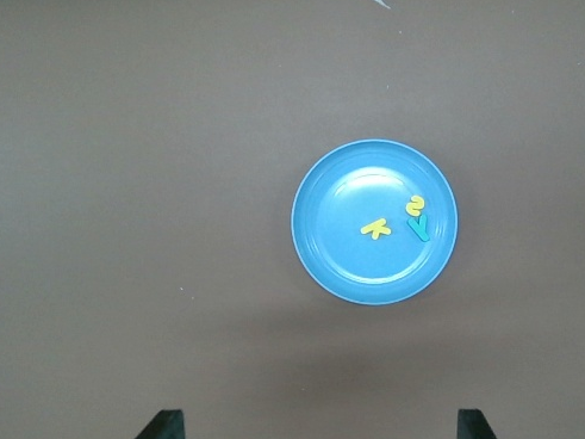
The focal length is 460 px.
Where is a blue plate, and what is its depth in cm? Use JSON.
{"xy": [348, 270], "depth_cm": 57.0}
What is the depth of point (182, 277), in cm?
58.3
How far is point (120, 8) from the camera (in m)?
0.553
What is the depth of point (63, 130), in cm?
56.8
